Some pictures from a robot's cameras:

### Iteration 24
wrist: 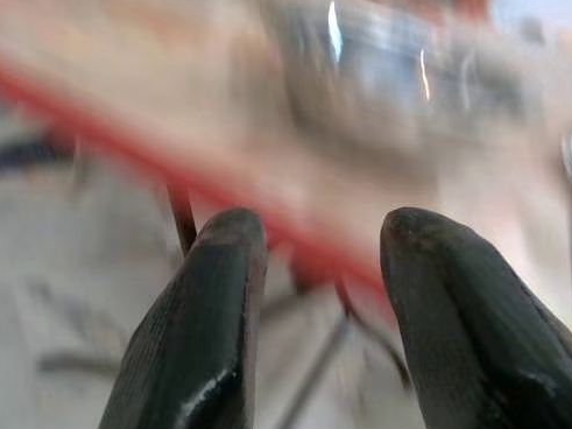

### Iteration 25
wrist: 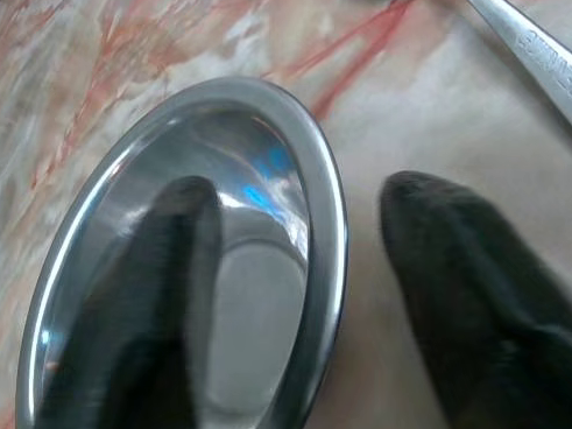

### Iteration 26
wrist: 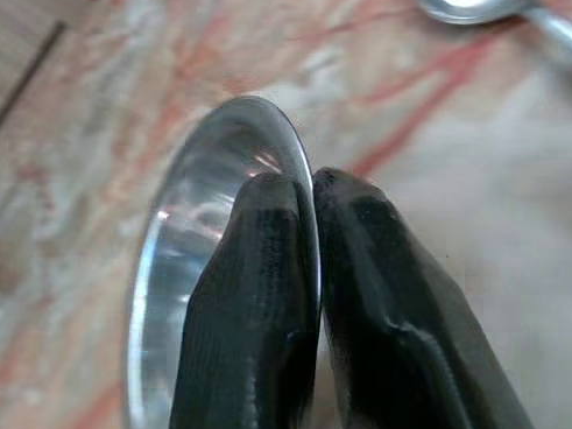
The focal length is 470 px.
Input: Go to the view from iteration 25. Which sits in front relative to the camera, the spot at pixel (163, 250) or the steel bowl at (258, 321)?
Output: The spot at pixel (163, 250).
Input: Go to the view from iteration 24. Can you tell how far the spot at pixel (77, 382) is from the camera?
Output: About 875 millimetres.
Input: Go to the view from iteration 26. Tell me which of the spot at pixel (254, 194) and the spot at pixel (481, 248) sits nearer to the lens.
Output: The spot at pixel (254, 194).
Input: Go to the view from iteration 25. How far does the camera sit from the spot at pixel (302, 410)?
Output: About 82 millimetres.
